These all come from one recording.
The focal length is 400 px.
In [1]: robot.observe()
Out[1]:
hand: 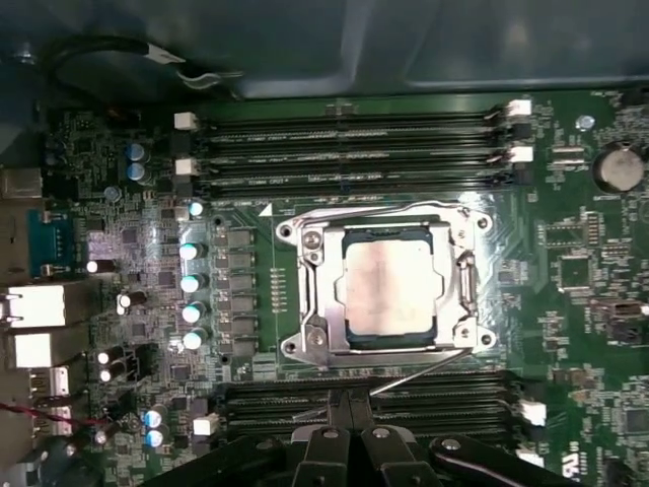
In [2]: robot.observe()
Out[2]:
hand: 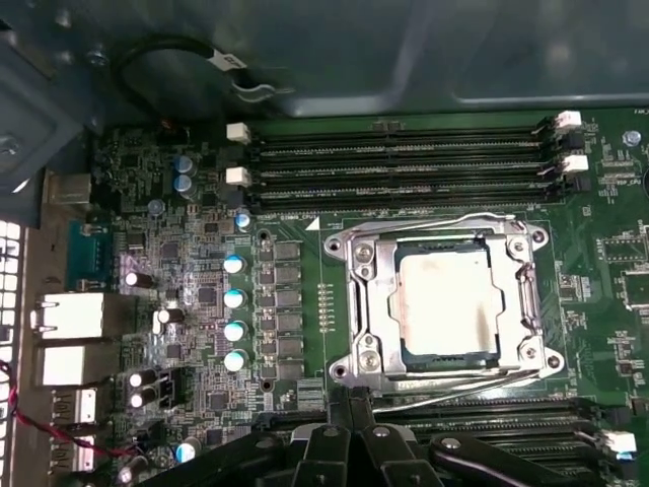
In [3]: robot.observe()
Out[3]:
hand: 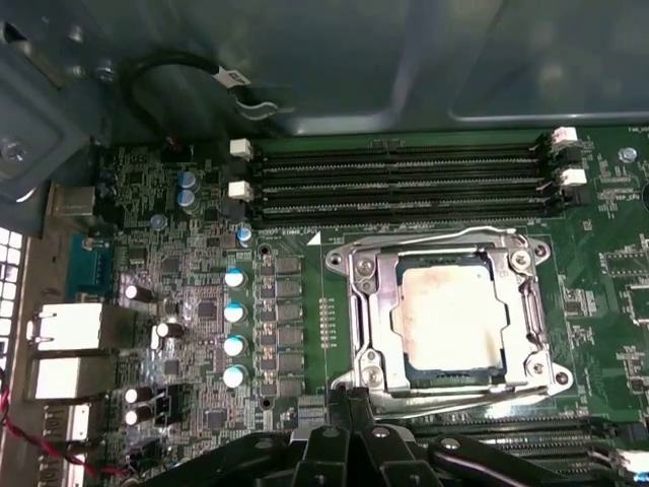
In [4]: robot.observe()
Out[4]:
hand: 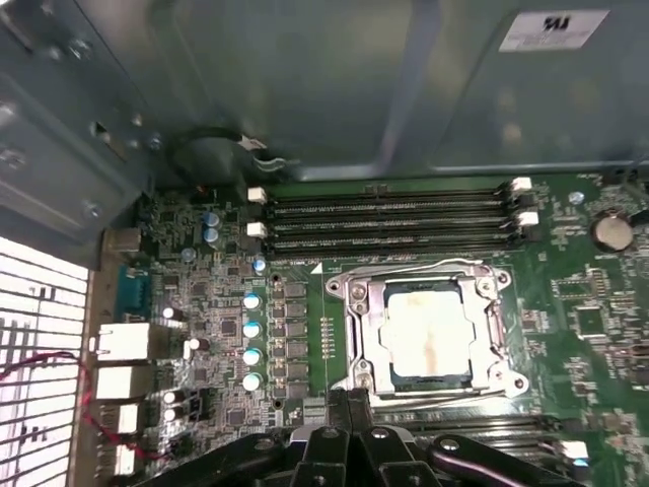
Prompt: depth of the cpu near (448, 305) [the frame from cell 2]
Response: about 0.17 meters

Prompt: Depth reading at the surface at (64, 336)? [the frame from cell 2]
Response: about 0.15 meters

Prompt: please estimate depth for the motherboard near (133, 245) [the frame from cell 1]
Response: about 0.19 meters

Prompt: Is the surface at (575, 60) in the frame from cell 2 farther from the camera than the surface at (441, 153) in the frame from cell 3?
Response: no

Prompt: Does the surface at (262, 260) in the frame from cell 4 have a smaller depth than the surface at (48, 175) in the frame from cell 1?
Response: no

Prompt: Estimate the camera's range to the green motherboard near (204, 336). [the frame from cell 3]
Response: about 0.18 meters

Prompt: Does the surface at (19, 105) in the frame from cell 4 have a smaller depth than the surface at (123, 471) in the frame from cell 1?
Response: yes

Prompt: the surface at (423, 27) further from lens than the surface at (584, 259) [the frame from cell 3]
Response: no

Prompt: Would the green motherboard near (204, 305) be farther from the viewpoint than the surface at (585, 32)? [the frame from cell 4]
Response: yes

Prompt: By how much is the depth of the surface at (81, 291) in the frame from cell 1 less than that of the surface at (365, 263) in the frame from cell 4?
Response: 0.05 meters

